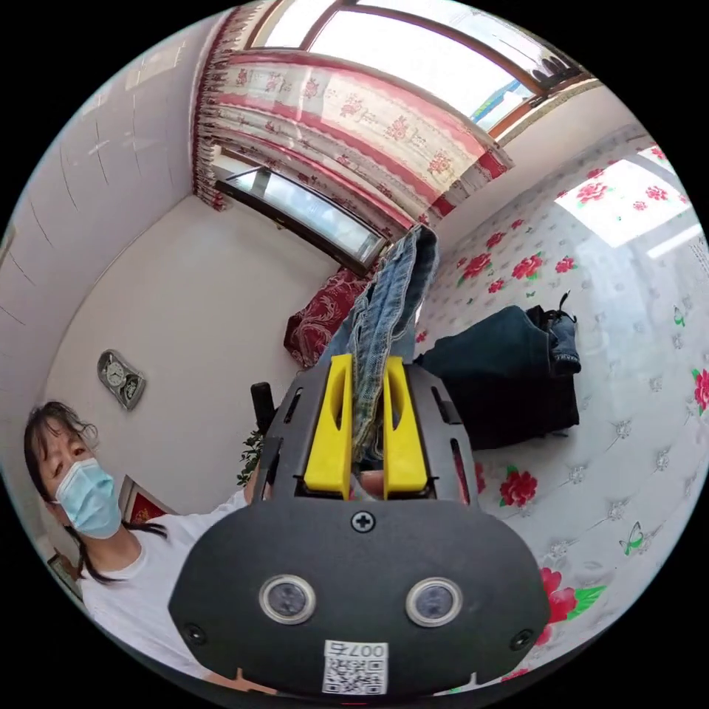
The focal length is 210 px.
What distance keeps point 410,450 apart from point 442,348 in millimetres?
521

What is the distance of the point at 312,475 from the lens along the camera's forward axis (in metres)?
0.061

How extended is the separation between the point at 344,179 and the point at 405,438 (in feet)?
6.107

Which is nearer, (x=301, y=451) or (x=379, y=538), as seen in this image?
(x=379, y=538)

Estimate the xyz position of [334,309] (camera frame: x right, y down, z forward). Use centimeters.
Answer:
(-15.0, -38.5, 151.0)

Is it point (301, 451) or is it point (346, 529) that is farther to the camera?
point (301, 451)

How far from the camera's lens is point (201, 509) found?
45.93 inches

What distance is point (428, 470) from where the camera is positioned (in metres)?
0.061

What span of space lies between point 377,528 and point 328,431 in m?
0.040

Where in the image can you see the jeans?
(391, 295)

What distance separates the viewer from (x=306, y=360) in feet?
5.396

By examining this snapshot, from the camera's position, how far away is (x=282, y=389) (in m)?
1.699

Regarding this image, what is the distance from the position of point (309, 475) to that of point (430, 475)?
1.58 inches

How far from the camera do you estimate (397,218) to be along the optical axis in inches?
54.84

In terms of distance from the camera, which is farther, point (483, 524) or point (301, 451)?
point (301, 451)

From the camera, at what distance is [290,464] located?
64 millimetres

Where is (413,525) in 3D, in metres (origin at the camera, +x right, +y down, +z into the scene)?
(0.015, 0.043, 0.042)

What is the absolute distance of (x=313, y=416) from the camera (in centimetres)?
8.0

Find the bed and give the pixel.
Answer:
(628, 443)
